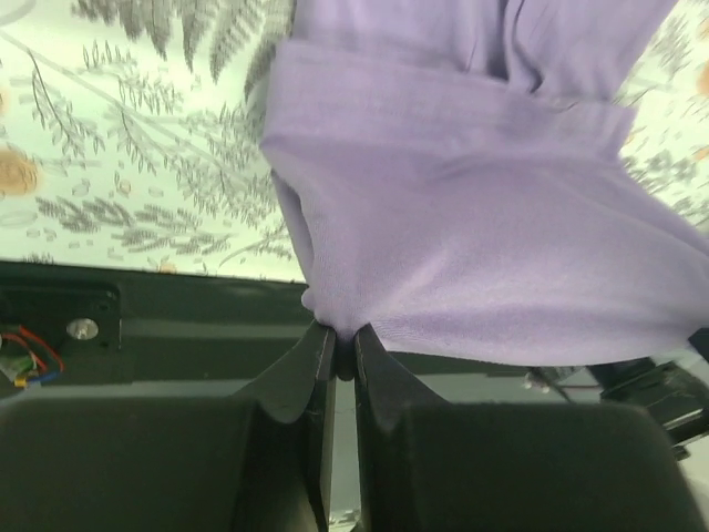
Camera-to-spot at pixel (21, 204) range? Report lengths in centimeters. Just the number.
24.0

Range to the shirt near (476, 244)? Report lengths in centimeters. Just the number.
19.0

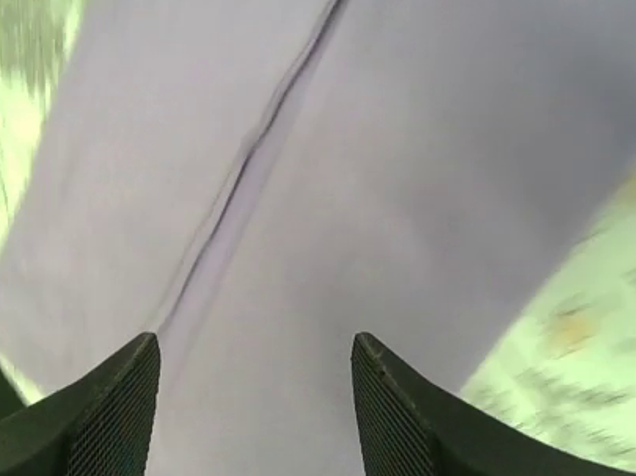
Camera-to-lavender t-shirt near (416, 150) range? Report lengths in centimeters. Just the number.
22.8

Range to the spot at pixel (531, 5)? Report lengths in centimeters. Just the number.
20.4

